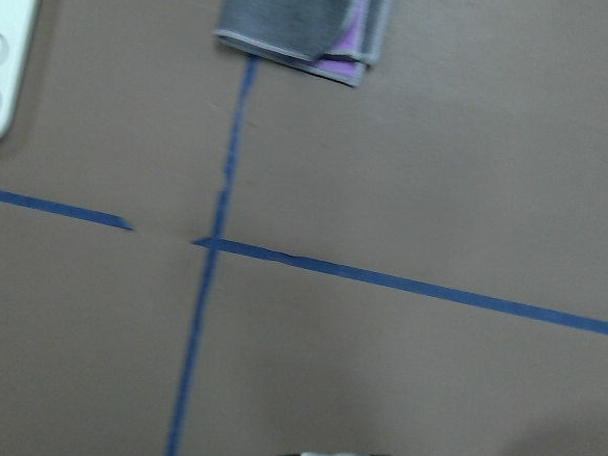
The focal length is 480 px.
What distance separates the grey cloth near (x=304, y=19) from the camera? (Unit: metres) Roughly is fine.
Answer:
It's roughly 0.41 metres from the lens.
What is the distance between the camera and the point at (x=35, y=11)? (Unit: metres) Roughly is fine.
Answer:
Its depth is about 0.44 metres.
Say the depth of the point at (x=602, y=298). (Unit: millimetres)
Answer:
Maybe 387 millimetres.
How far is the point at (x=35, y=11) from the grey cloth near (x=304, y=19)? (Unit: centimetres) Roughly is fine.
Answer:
Looks like 25 centimetres.
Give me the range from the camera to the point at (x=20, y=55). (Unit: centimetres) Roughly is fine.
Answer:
The point at (x=20, y=55) sits about 44 centimetres away.
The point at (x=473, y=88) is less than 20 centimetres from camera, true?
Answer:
Nope
